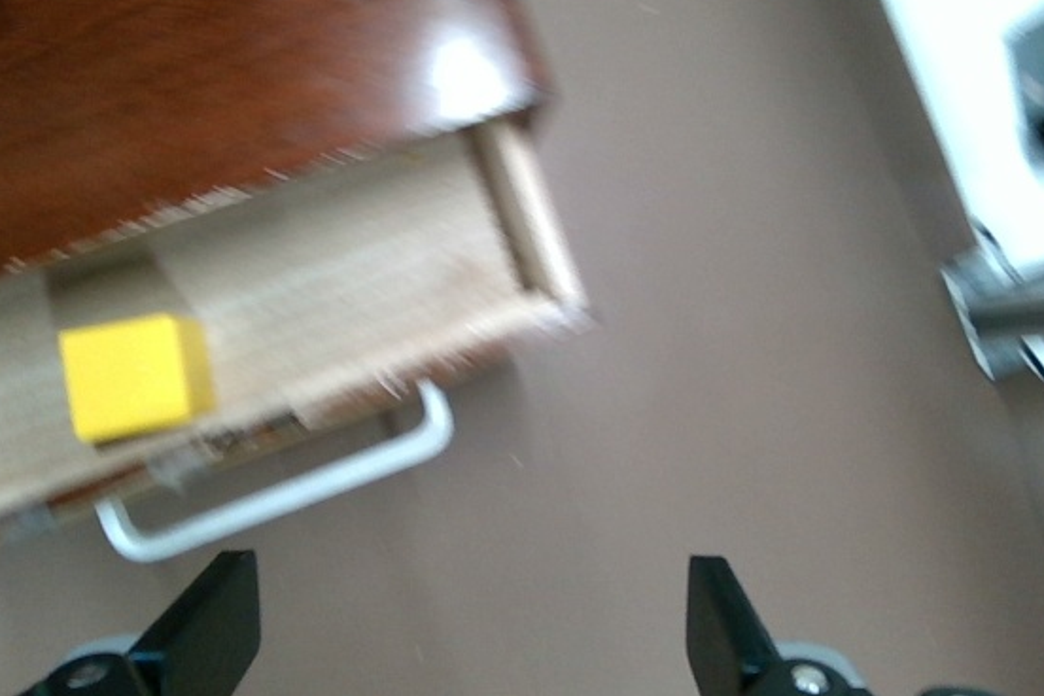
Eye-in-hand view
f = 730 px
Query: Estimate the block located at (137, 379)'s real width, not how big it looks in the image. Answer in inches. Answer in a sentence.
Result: The real-world width of the block located at (137, 379) is close to 2.5 inches.
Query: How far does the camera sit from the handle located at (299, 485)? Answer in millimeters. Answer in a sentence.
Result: The distance between the lens and the handle located at (299, 485) is 498 millimeters.
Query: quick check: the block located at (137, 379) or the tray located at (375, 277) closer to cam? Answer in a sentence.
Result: The nearer to the camera, of the block located at (137, 379) and the tray located at (375, 277), is the block.
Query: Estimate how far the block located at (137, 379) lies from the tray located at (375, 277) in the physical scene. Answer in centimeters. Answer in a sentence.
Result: A string stretched from the tray located at (375, 277) to the block located at (137, 379) would measure 12.7 centimeters.
